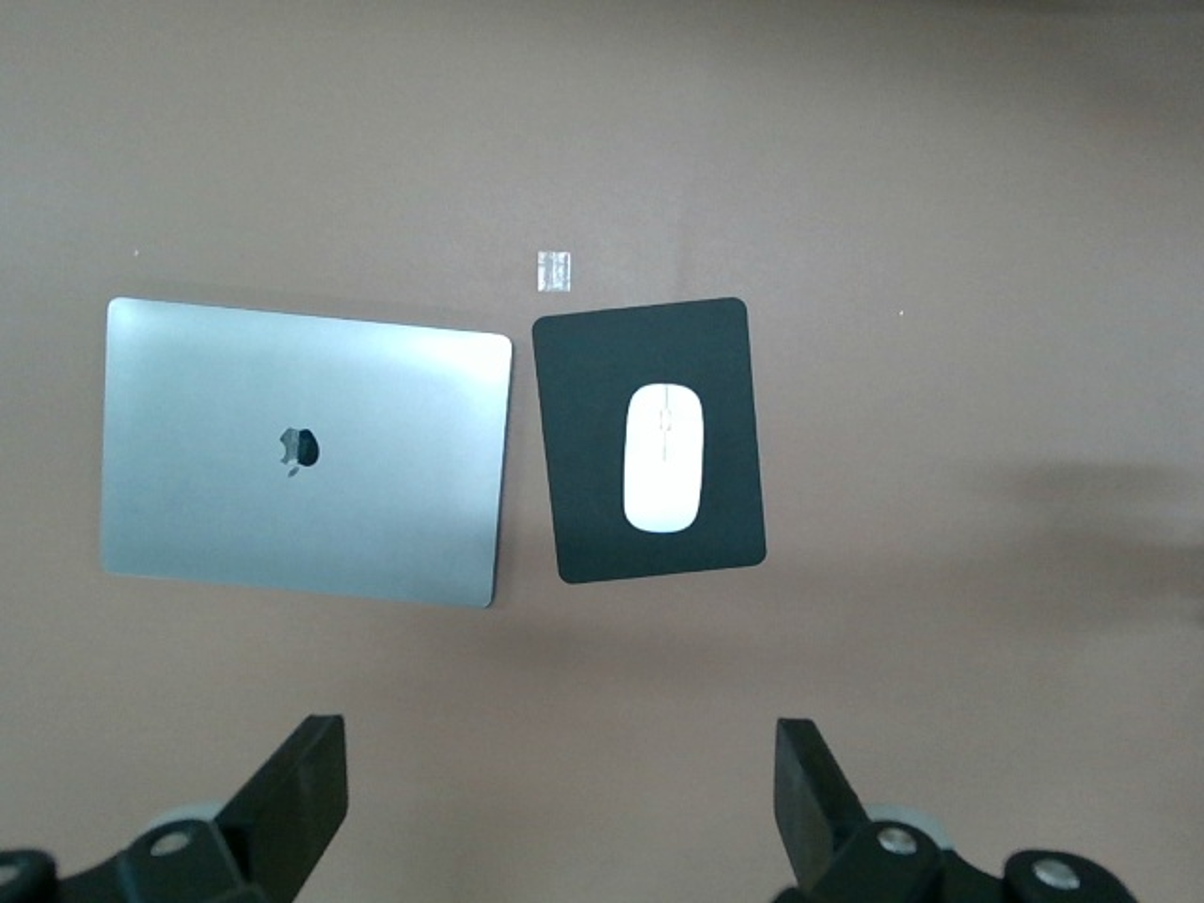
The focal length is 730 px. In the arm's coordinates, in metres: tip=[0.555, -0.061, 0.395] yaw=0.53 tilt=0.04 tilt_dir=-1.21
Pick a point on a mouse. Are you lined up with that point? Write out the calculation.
Mouse: pixel (663, 450)
Spot straight below the gripper: (598, 474)
Offset right in the image ≈ 0.050 m
Offset up in the image ≈ 0.018 m
Image right, in the arm's axes = (cos(yaw), sin(yaw)) = (cos(0.53), sin(0.53)) = (0.863, 0.506)
Image up, in the arm's axes = (-sin(yaw), cos(yaw)) = (-0.506, 0.863)
Move = offset right · image right + offset up · image up = 0.050 · (0.863, 0.506) + 0.018 · (-0.506, 0.863) = (0.034, 0.041) m
Goal = tip + move = (0.555, -0.061) + (0.034, 0.041) = (0.589, -0.020) m
Length of the move = √(0.034² + 0.041²) = 0.053 m
Lined up (within 0.02 m)? 0.053 ≥ 0.02, so no
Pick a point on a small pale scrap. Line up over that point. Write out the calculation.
Small pale scrap: pixel (554, 273)
Spot straight below the gripper: (598, 474)
Offset right in the image ≈ -0.030 m
Offset up in the image ≈ 0.153 m
Image right, in the arm's axes = (cos(yaw), sin(yaw)) = (cos(0.53), sin(0.53)) = (0.863, 0.506)
Image up, in the arm's axes = (-sin(yaw), cos(yaw)) = (-0.506, 0.863)
Move = offset right · image right + offset up · image up = -0.030 · (0.863, 0.506) + 0.153 · (-0.506, 0.863) = (-0.103, 0.117) m
Goal = tip + move = (0.555, -0.061) + (-0.103, 0.117) = (0.452, 0.056) m
Length of the move = √((-0.103)² + 0.117²) = 0.156 m
Lined up to begin with (within 0.02 m)? 0.156 ≥ 0.02, so no
